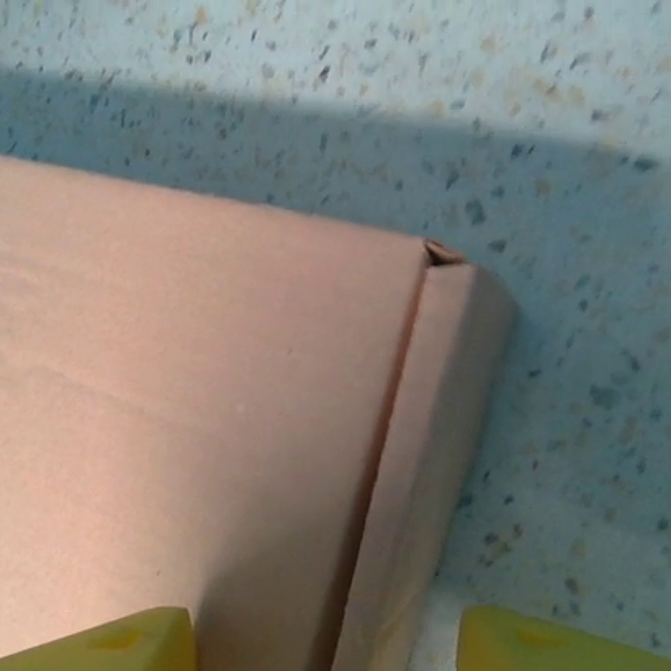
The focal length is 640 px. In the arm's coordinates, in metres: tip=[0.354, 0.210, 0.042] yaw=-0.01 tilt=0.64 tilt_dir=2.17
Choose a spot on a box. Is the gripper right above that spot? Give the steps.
Box: at (107, 396)
Spot straight below the gripper: (324, 637)
Offset right in the image ~ -0.036 m
Offset up in the image ~ 0.037 m
Image right, in the arm's axes = (cos(yaw), sin(yaw)) = (cos(-0.01), sin(-0.01)) = (1.000, -0.010)
Image up, in the arm's axes = (-sin(yaw), cos(yaw)) = (0.010, 1.000)
Move = offset right * image right + offset up * image up = -0.036 * (1.000, -0.010) + 0.037 * (0.010, 1.000) = (-0.036, 0.037) m
New position = tip + move = (0.354, 0.210) + (-0.036, 0.037) = (0.318, 0.247) m
Length of the move = sqrt((-0.036)**2 + 0.037**2) = 0.052 m
Lined up (within 0.02 m)? 0.052 >= 0.02, so no
